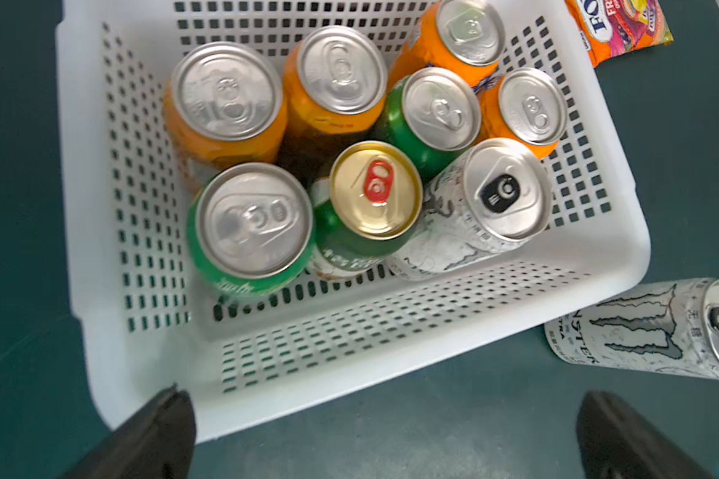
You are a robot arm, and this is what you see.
Query: distance gripper fingertips→the silver-white can at (498, 196)? I need it in inches. Roughly is fine.
Result: 6 inches
Query: distance gripper fingertips→the gold-topped green can at (373, 189)? I need it in inches. Roughly is fine.
Result: 6 inches
